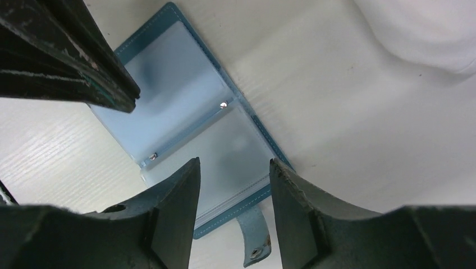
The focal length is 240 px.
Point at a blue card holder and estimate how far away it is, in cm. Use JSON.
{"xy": [193, 120], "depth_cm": 17.9}
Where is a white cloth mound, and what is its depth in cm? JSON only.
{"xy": [424, 29], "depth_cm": 12.6}
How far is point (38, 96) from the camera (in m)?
0.134
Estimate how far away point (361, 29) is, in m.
0.164
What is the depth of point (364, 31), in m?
0.164
